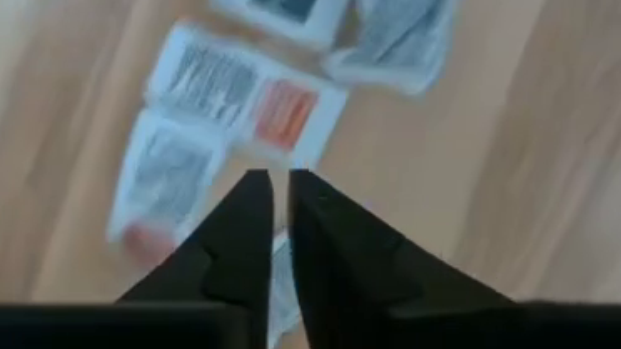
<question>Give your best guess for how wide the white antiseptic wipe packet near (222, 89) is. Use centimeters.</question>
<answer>That'd be about 2.9 cm.</answer>
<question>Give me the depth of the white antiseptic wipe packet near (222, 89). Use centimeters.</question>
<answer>Approximately 18.0 cm.</answer>
